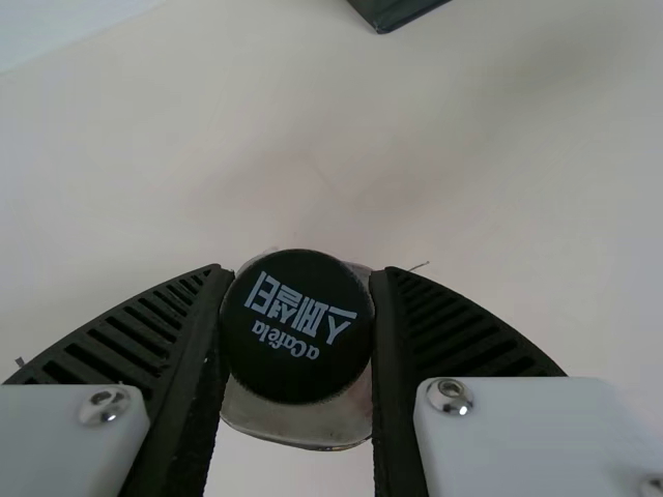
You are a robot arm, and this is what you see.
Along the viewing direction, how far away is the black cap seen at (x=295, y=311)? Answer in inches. 3.9in
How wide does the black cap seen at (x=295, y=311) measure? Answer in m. 0.037m
